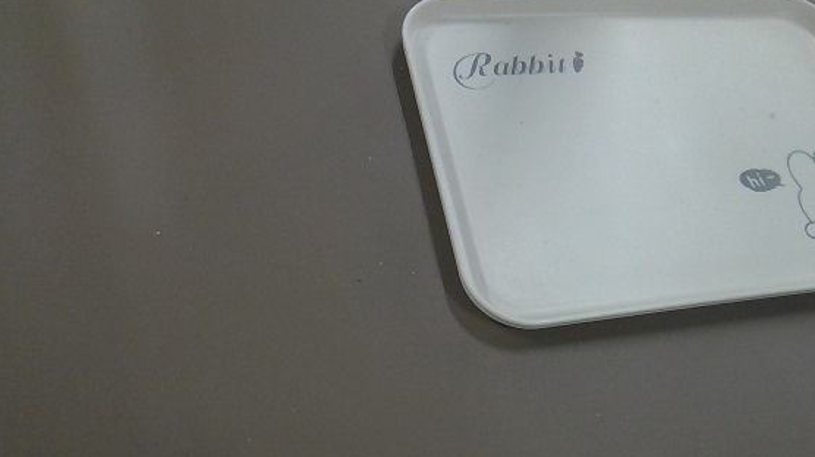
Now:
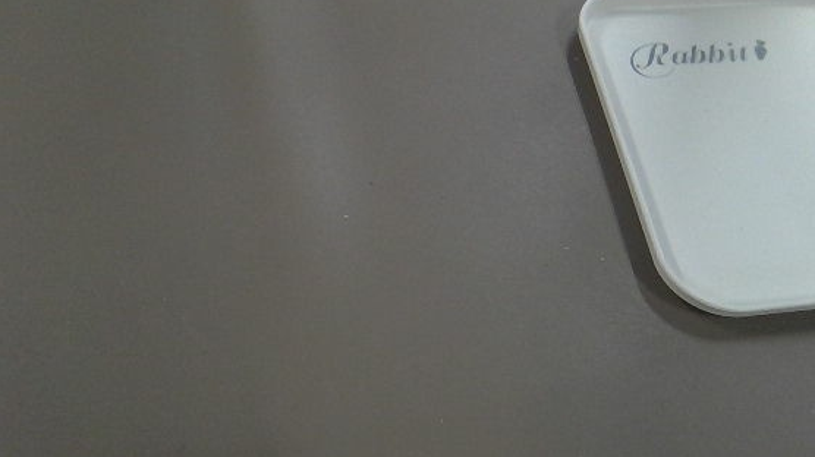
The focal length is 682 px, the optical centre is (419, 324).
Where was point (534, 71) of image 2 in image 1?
[358, 79]
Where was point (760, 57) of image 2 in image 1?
[577, 69]
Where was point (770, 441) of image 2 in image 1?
[556, 445]
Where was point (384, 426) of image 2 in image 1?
[190, 447]
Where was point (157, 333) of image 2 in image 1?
out of view
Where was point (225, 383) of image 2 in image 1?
[24, 409]
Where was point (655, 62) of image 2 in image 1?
[477, 72]
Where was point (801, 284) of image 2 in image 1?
[595, 295]
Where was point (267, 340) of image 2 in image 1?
[71, 363]
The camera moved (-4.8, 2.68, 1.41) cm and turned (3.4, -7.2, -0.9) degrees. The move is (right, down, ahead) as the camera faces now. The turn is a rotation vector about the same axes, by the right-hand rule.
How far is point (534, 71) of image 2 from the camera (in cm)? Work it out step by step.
Same point in image 1: (358, 79)
Lens distortion: small
Without the rotation = (358, 79) rotated by (-3.4, 7.2, 0.9) degrees = (448, 124)
Parallax in x = 448 - 534 = -86 px
Pixels from centre = 448 - 419 = 29 px
Depth = (focal length * move right - pixels from centre * move ahead) / parallax = (682 * (-4.8) - 29 * 1.41) / (-86) = (-3273.6 - 40.89) / (-86) = -3314.49 / (-86) = 38.5 cm
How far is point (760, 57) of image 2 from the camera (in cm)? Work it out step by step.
Same point in image 1: (577, 69)
Lens distortion: small
Without the rotation = (577, 69) rotated by (-3.4, 7.2, 0.9) degrees = (670, 109)
Parallax in x = 670 - 760 = -90 px
Pixels from centre = 670 - 419 = 251 px
Depth = (focal length * move right - pixels from centre * move ahead) / parallax = (682 * (-4.8) - 251 * 1.41) / (-90) = (-3273.6 - 353.91) / (-90) = -3627.51 / (-90) = 40.3 cm
